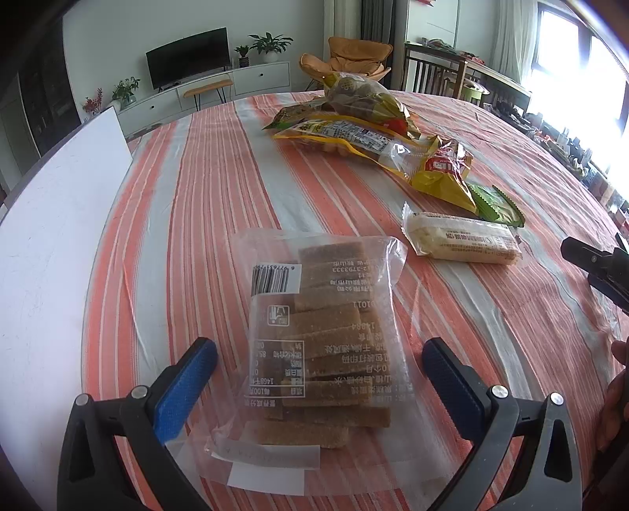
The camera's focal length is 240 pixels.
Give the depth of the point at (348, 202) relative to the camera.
17.3cm
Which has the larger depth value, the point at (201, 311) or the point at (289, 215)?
The point at (289, 215)
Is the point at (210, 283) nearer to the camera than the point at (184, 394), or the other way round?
The point at (184, 394)
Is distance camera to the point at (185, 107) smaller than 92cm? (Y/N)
N
